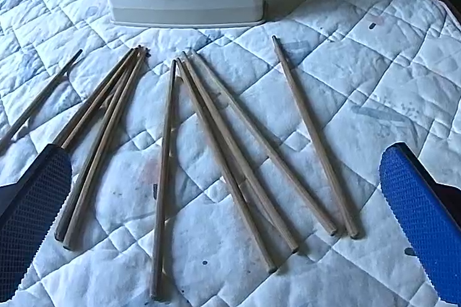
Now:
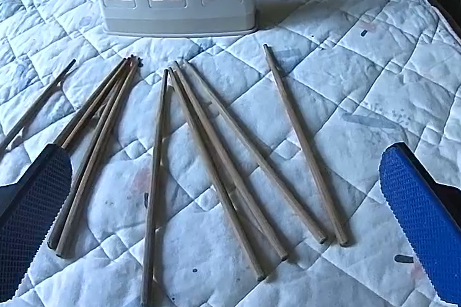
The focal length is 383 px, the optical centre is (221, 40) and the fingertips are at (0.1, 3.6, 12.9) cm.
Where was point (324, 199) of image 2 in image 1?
[334, 191]
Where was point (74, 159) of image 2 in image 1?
[80, 151]
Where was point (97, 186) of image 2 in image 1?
[105, 177]
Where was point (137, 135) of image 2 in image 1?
[146, 126]
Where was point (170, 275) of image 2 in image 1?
[180, 267]
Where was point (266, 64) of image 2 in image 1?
[275, 55]
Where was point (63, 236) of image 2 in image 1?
[70, 228]
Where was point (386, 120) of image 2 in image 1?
[395, 113]
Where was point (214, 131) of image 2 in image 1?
[223, 122]
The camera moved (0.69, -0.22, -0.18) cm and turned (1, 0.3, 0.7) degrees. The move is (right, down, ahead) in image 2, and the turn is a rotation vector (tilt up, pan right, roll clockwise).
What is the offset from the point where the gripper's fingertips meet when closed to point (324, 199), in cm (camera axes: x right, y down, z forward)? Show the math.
Same point in image 1: (334, 191)
Lens distortion: too large to triangulate
Depth: about 24.2 cm
Right of the camera: about 7.1 cm
Down from the camera: about 11.0 cm
From the fingertips = (right, down, depth) - fingertips = (7.1, 11.0, 24.2) - (0.1, 3.6, 12.9) = (7.0, 7.4, 11.3) cm
Between the fingers? no
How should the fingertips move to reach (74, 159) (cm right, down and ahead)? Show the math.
Same point in image 1: (80, 151)
Lens distortion: too large to triangulate
Depth: about 29.4 cm
Right of the camera: about -12.3 cm
Down from the camera: about 10.0 cm
From the fingertips = (right, down, depth) - fingertips = (-12.3, 10.0, 29.4) - (0.1, 3.6, 12.9) = (-12.4, 6.4, 16.5) cm
Between the fingers? no
